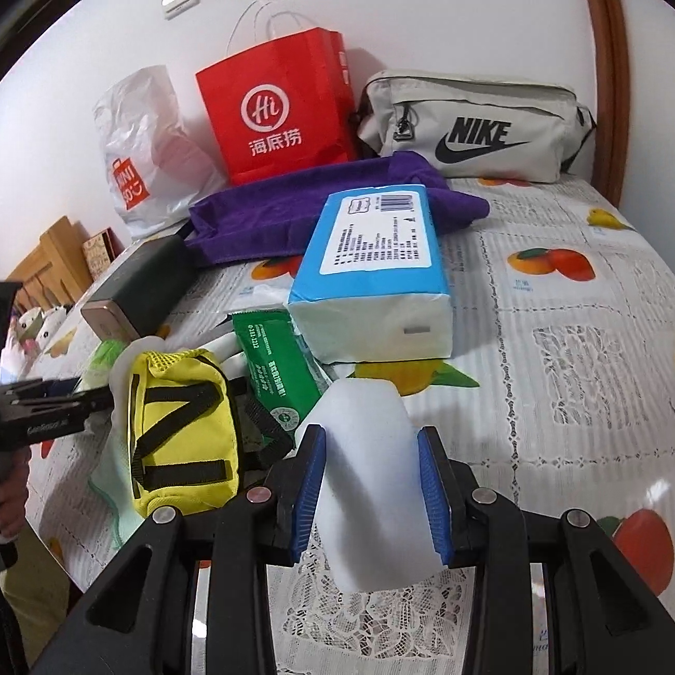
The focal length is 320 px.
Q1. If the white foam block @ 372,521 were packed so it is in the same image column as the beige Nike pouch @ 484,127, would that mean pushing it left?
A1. No.

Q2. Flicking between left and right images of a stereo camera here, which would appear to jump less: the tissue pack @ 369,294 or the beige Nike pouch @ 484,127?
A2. The beige Nike pouch.

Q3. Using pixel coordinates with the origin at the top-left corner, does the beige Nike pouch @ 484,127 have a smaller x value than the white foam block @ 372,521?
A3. No.

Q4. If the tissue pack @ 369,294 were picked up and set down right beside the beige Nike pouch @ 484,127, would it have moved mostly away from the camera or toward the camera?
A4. Away from the camera.

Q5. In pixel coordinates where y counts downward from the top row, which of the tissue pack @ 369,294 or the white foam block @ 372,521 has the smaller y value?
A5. The tissue pack.

